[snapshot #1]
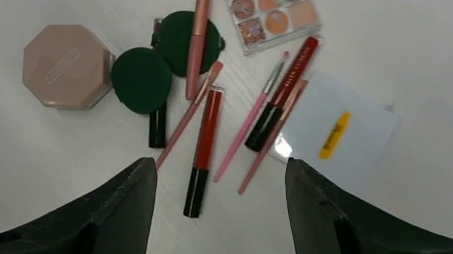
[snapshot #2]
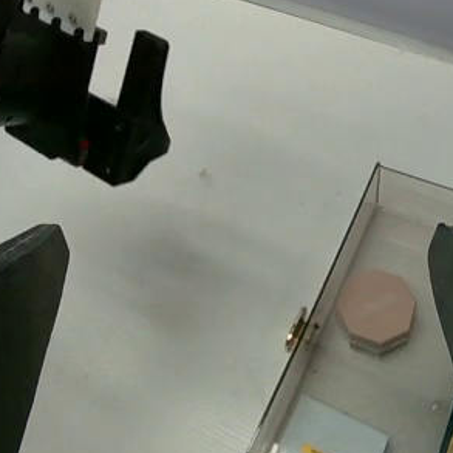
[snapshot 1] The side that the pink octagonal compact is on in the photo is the left.
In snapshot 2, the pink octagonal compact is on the right.
